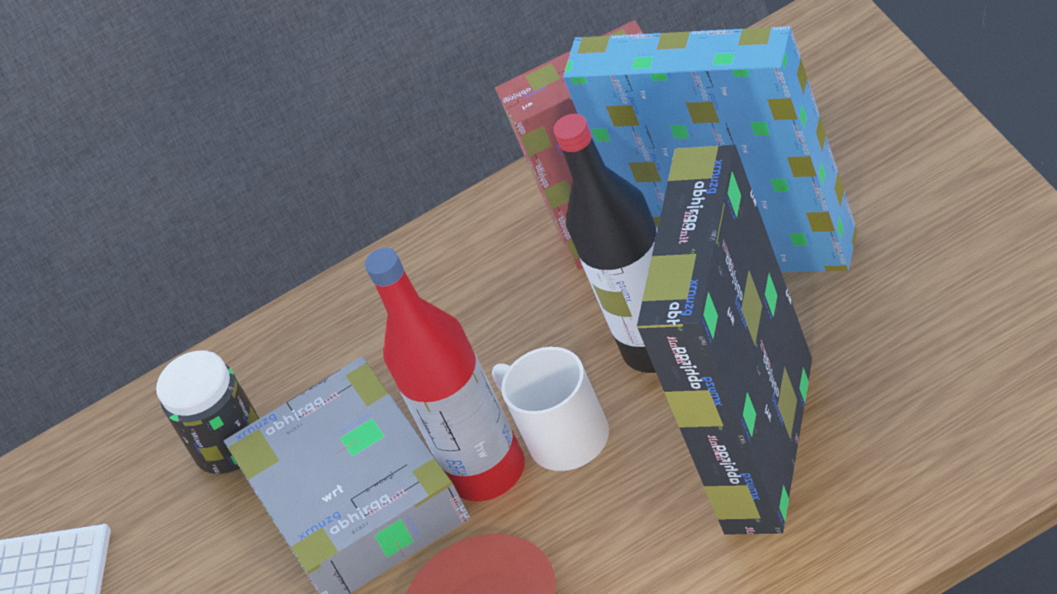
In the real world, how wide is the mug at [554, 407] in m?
0.08 metres.
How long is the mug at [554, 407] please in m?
0.12 metres.
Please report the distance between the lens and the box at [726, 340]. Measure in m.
2.48 metres.
